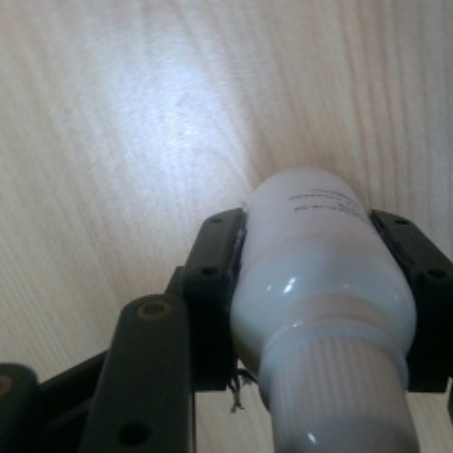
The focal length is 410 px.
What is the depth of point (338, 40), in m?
0.109
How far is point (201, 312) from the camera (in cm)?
7.7
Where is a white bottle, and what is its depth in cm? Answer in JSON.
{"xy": [323, 302], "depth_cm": 6.5}
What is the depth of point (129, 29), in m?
0.111
